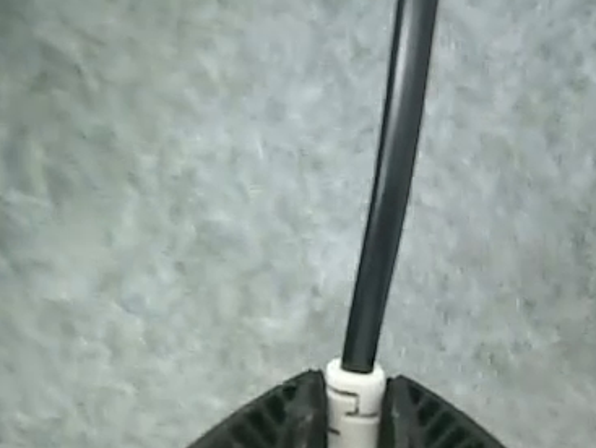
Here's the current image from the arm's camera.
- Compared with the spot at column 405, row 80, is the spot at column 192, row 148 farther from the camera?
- yes
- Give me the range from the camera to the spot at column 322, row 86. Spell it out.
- twenty-four centimetres
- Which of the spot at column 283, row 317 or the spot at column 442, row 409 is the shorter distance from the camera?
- the spot at column 442, row 409
